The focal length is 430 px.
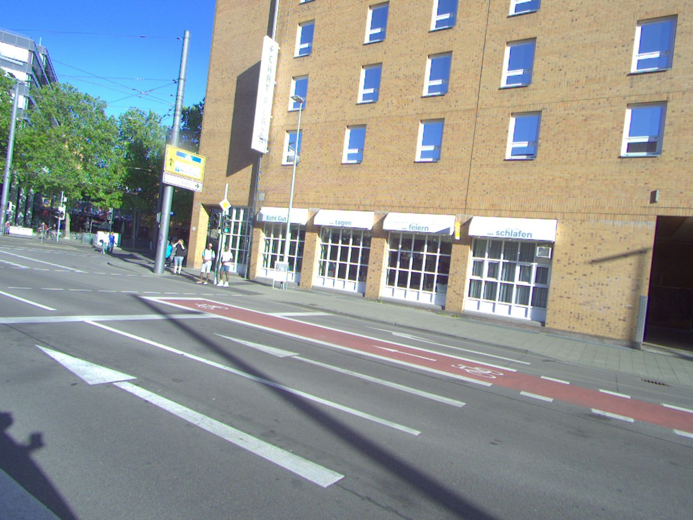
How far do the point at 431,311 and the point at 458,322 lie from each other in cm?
234

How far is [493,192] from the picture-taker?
656 inches

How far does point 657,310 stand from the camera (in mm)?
24437

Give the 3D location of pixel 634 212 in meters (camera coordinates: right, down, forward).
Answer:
(9.66, -1.52, 14.03)

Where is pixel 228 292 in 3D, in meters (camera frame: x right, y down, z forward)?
(-4.83, 1.27, 17.73)

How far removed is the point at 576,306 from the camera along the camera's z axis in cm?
1475

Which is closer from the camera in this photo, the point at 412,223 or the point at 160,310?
the point at 160,310

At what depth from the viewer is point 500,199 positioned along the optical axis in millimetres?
16516

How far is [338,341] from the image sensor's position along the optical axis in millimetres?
9156

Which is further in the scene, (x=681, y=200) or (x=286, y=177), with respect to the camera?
(x=286, y=177)

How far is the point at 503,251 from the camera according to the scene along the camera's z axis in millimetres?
16483

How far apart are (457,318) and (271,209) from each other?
11453mm

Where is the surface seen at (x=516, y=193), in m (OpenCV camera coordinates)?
(6.51, -2.44, 16.24)

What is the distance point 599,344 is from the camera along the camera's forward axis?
1374cm

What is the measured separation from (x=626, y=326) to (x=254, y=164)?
63.0 feet

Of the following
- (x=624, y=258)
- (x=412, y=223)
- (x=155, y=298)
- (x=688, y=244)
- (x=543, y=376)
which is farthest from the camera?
(x=688, y=244)

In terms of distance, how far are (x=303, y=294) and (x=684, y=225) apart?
49.4ft

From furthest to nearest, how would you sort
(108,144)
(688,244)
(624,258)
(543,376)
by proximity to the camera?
(108,144), (688,244), (624,258), (543,376)

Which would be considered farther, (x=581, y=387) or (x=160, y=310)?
(x=160, y=310)

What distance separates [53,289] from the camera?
38.1 feet

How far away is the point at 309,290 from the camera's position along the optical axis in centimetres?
2129

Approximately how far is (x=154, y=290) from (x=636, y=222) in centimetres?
1632

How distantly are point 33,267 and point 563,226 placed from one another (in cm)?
2011
